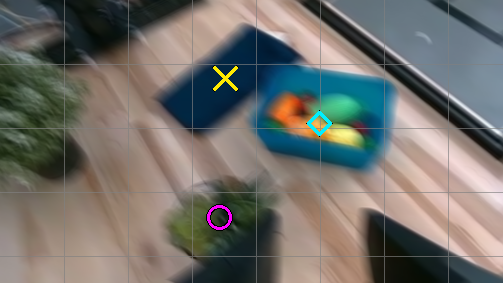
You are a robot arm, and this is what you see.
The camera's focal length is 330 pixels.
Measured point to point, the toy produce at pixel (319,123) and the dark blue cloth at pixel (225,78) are 8.4 inches apart.
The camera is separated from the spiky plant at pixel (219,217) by 14.7 inches.
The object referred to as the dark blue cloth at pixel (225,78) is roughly 9.2 inches long.
